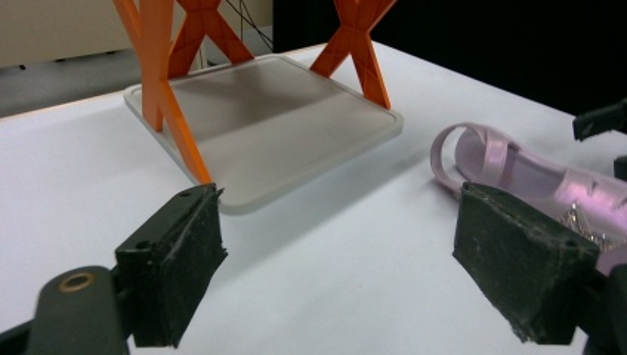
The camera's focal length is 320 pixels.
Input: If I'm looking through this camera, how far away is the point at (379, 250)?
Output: 24.4 centimetres
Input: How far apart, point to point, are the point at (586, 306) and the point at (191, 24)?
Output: 45.1 centimetres
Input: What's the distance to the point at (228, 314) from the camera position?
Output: 19.8 centimetres
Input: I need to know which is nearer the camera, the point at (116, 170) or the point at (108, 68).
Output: The point at (116, 170)
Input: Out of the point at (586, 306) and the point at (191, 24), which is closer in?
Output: The point at (586, 306)
